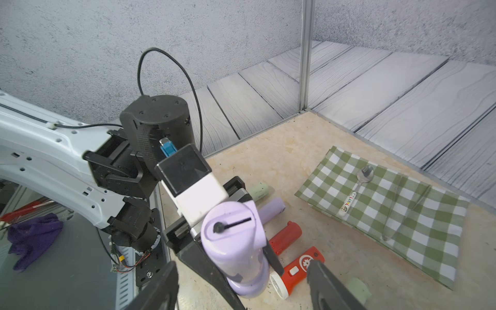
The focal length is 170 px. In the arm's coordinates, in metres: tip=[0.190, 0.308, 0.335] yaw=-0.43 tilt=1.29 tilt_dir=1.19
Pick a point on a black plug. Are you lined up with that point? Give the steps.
Black plug: pixel (219, 227)
Where the gripper would land if lowered vertically: (246, 264)
Gap right in the image ≈ -0.013 m
Gap up in the image ≈ 0.015 m
Image right, in the arm's axes = (cos(yaw), sin(yaw)) = (cos(-0.43), sin(-0.43)) = (0.909, -0.417)
Image up, in the arm's axes = (-sin(yaw), cos(yaw)) = (0.417, 0.909)
Move = gap right × image right + gap up × image up = -0.013 × (0.909, -0.417) + 0.015 × (0.417, 0.909) = (-0.006, 0.019) m
Target = tip + move = (0.190, 0.308) + (-0.006, 0.019) = (0.184, 0.327) m
Length of the move = √((-0.006)² + 0.019²) = 0.01992 m
Lined up (within 0.02 m)? 0.01992 < 0.02, so yes
